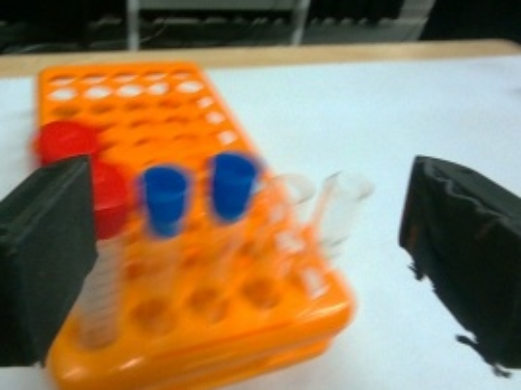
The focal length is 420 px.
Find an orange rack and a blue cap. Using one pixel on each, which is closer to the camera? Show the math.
Orange rack: pixel (151, 105), depth: about 29.0 cm
Blue cap: pixel (234, 167), depth: about 13.3 cm
Compare the depths: 13.3 < 29.0
Answer: blue cap
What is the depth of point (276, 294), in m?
0.176
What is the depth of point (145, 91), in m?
0.304
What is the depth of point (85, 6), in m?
1.570
